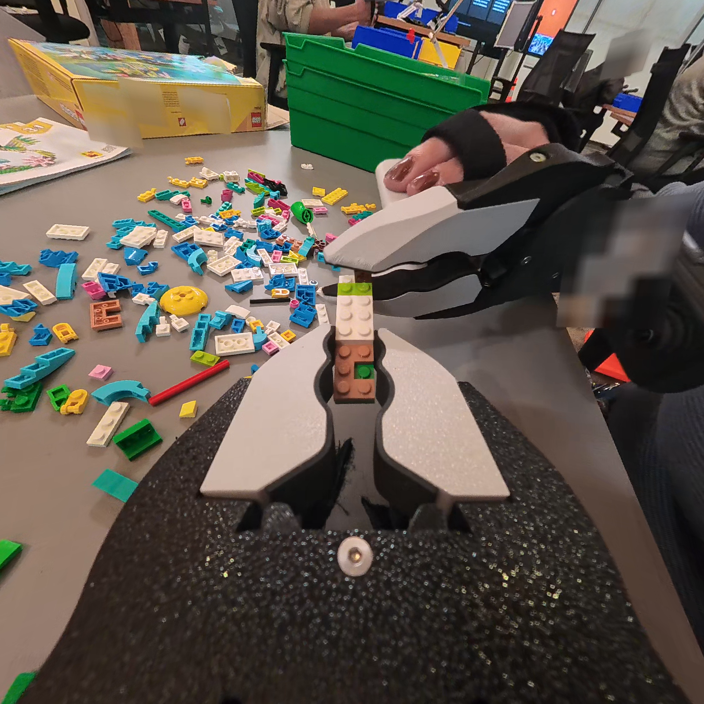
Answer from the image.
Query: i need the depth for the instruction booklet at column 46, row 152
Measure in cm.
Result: Roughly 32.2 centimeters.
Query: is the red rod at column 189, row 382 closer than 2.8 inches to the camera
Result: No
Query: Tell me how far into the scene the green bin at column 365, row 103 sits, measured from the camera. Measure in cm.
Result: Its depth is about 41.6 centimeters.
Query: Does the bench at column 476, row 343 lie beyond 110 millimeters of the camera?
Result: Yes
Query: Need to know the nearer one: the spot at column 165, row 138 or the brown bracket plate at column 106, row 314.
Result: Going with the brown bracket plate at column 106, row 314.
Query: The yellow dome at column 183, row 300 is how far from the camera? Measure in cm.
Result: That's 21.5 centimeters.
